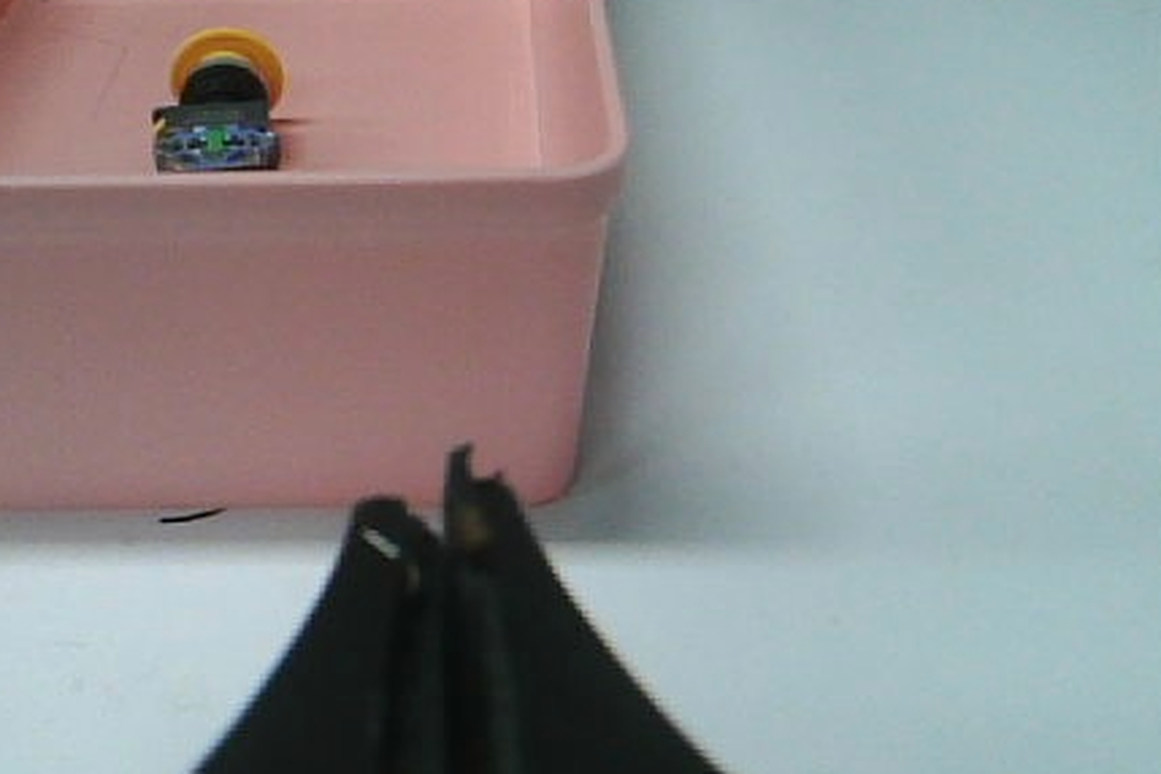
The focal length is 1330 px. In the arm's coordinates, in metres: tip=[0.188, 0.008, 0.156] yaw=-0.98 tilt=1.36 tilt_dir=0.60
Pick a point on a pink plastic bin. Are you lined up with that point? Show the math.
Pink plastic bin: at (96, 345)
Where the gripper would land if lowered vertically: below the picture
Error right in the picture: about -0.079 m
Error up in the picture: about 0.147 m
Picture right, in the arm's axes = (cos(yaw), sin(yaw)) = (cos(-0.98), sin(-0.98)) = (0.557, -0.830)
Picture up, in the arm's axes = (-sin(yaw), cos(yaw)) = (0.830, 0.557)
Move = error right * picture right + error up * picture up = -0.079 * (0.557, -0.830) + 0.147 * (0.830, 0.557) = (0.078, 0.147) m
New position = tip + move = (0.188, 0.008) + (0.078, 0.147) = (0.266, 0.155) m
Length of the move = sqrt(0.078^2 + 0.147^2) = 0.166 m
Lined up (within 0.02 m)? 0.166 >= 0.02, so no
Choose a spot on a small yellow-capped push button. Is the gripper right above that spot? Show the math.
Small yellow-capped push button: at (220, 104)
Where the gripper would land if lowered vertically: below the picture
Error right in the picture: about -0.074 m
Error up in the picture: about 0.301 m
Picture right, in the arm's axes = (cos(yaw), sin(yaw)) = (cos(-0.98), sin(-0.98)) = (0.557, -0.830)
Picture up, in the arm's axes = (-sin(yaw), cos(yaw)) = (0.830, 0.557)
Move = error right * picture right + error up * picture up = -0.074 * (0.557, -0.830) + 0.301 * (0.830, 0.557) = (0.209, 0.229) m
New position = tip + move = (0.188, 0.008) + (0.209, 0.229) = (0.397, 0.237) m
Length of the move = sqrt(0.209^2 + 0.229^2) = 0.310 m
Lined up (within 0.02 m)? 0.310 >= 0.02, so no
